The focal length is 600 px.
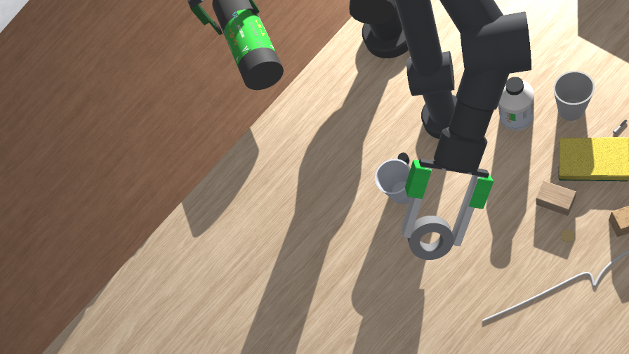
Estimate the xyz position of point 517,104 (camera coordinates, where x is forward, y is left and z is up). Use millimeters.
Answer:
(1078, -364, 130)

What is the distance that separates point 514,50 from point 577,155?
49.5 cm

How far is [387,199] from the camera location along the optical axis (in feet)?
3.951

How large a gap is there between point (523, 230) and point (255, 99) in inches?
57.92

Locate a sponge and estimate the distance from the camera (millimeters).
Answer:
(594, 159), 1073 millimeters

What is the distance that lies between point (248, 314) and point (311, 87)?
51.5 cm

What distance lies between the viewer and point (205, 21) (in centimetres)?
128.0

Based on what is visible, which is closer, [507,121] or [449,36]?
[507,121]

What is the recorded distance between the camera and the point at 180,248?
1.323 metres

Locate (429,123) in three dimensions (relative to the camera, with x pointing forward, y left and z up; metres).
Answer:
(1.194, -0.227, 0.106)

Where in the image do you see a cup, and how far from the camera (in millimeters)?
(573,93), 1132 millimeters

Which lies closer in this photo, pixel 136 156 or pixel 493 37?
pixel 493 37

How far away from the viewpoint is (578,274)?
1.037m

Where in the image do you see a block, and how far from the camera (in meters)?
(555, 198), 1.062 meters

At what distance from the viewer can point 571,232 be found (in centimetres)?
106.6

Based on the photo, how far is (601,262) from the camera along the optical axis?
40.79 inches

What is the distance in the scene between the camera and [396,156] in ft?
4.034

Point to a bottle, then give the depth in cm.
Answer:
(517, 105), 107.9 cm

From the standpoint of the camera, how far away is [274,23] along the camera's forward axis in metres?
2.475

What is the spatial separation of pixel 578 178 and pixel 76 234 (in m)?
1.985

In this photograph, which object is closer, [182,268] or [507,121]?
[507,121]
